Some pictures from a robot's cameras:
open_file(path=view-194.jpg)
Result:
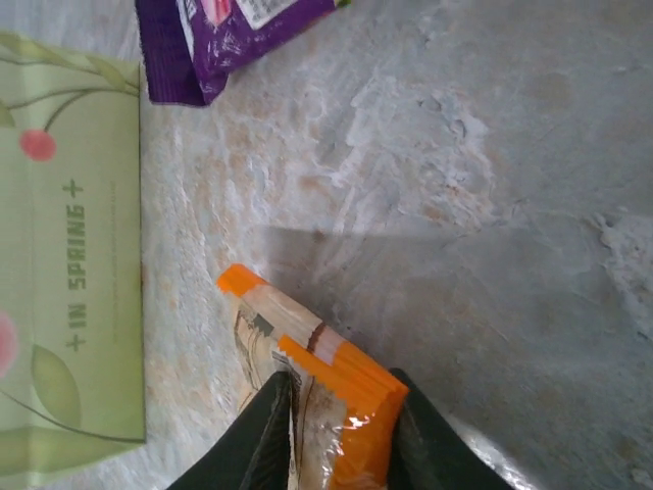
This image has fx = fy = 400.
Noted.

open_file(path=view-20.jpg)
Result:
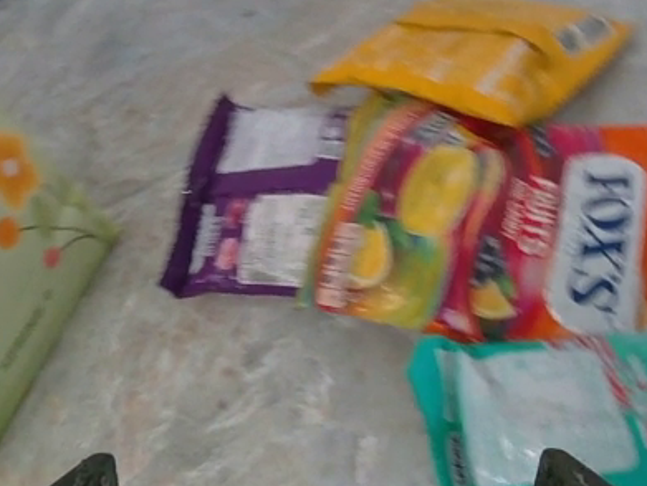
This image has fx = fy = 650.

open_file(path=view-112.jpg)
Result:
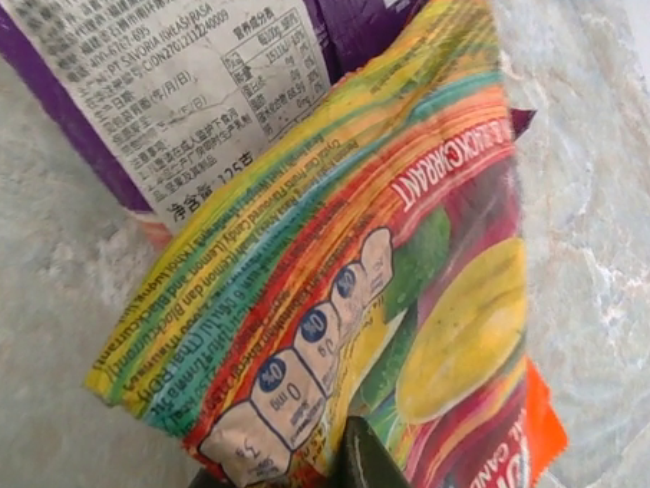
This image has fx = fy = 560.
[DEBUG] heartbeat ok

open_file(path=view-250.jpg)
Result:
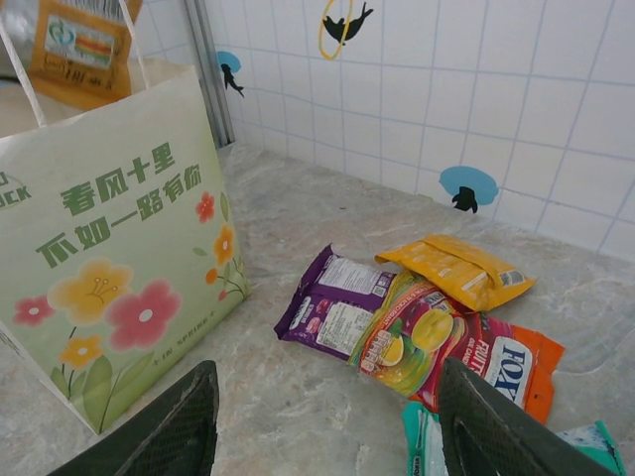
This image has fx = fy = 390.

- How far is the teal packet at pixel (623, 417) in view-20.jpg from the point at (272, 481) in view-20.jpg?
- 151 mm
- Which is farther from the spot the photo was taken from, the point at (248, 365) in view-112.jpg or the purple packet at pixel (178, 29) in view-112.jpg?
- the purple packet at pixel (178, 29) in view-112.jpg
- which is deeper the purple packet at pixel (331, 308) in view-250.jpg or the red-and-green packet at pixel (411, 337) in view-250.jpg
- the purple packet
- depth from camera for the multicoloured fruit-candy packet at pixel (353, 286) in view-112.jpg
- 87 mm
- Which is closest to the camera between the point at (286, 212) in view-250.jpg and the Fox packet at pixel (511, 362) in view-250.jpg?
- the Fox packet at pixel (511, 362) in view-250.jpg
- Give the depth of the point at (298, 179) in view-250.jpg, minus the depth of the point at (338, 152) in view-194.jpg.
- 582 mm
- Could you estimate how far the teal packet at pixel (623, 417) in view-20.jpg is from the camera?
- 225 mm
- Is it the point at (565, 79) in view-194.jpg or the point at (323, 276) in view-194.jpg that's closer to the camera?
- the point at (565, 79) in view-194.jpg
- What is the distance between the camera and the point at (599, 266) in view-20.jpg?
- 275 mm
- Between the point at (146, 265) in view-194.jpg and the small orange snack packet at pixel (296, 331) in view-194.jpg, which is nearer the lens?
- the small orange snack packet at pixel (296, 331) in view-194.jpg
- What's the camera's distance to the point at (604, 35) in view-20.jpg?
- 360 mm
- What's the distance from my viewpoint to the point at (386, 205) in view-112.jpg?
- 94 mm
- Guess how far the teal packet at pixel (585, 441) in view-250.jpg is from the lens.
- 276 mm
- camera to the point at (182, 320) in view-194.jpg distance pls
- 187 mm
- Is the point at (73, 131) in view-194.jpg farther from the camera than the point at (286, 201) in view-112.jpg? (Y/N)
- Y
